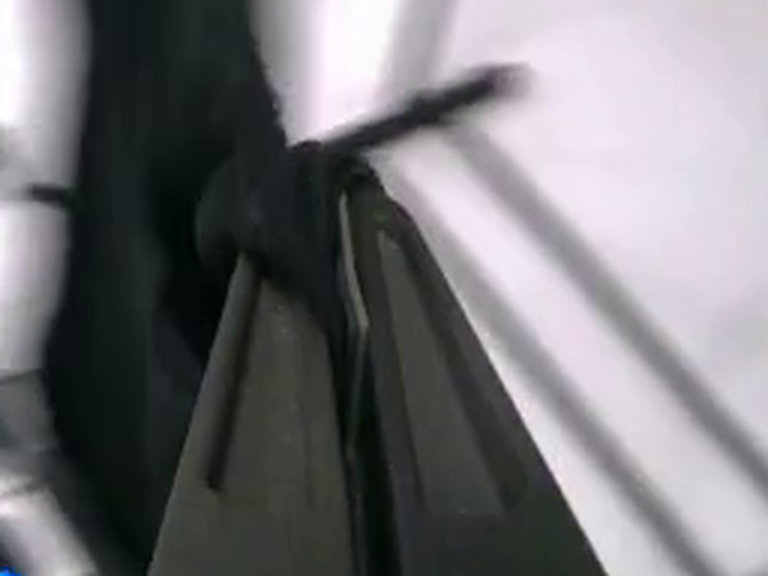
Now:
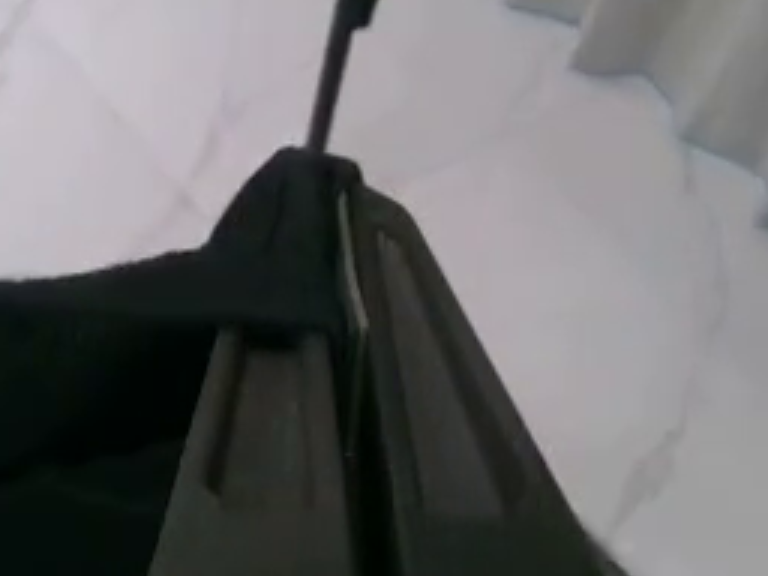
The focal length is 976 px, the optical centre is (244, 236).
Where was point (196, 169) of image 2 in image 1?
[307, 9]
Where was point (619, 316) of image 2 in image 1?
[727, 172]
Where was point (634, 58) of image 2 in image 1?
out of view
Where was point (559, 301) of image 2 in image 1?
[666, 154]
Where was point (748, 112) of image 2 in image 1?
out of view
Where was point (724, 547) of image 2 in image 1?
out of view
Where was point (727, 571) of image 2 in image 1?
out of view
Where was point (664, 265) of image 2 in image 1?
out of view
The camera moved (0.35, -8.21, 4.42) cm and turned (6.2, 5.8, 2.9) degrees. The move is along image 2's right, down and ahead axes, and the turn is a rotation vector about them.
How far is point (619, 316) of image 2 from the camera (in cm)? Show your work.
Same point in image 1: (727, 172)
Lens distortion: small
With the camera's turn undone = (727, 172) rotated by (-6.2, -5.8, -2.9) degrees = (607, 257)
Disparity in y = 257 − 316 = -59 px
Pixels from centre = 257 − 236 = 21 px
Depth = (focal length × move down − pixels from centre × move ahead) ÷ disparity = (976 × (-8.21) − 21 × 4.42) ÷ (-59) = (-8012.96 − 92.82) ÷ (-59) = -8105.78 ÷ (-59) = 137.4 cm
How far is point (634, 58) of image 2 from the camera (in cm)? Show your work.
Same point in image 1: out of view, so can't triangulate
Depth by eye ≈ 165.9 cm
